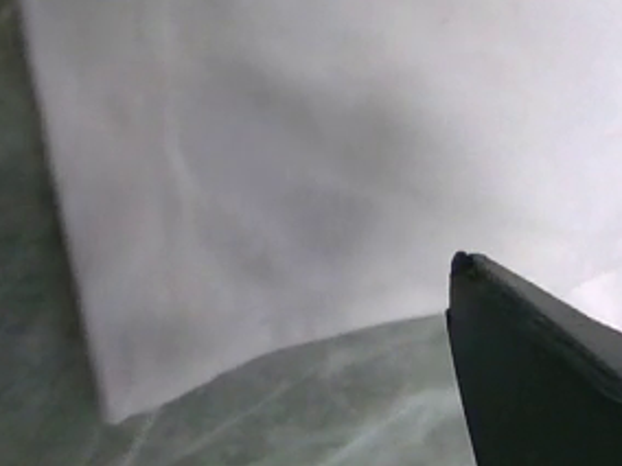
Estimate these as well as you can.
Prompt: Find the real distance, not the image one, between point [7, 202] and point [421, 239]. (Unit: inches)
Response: I'd say 4.0 inches.

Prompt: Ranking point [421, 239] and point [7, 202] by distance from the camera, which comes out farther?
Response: Point [421, 239] is farther.

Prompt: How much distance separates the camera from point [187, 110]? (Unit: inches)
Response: Roughly 6.5 inches.

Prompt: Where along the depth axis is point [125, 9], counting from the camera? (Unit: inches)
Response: Its depth is about 6.0 inches.

